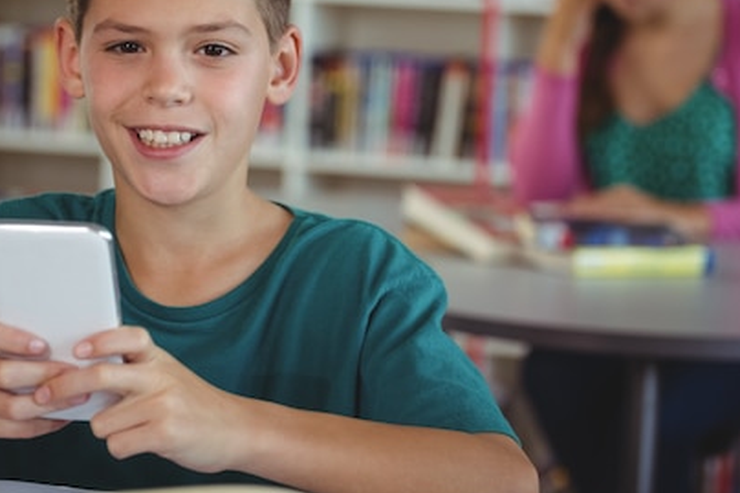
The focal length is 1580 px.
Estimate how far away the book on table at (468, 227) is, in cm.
240.4
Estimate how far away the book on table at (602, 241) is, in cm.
219.9
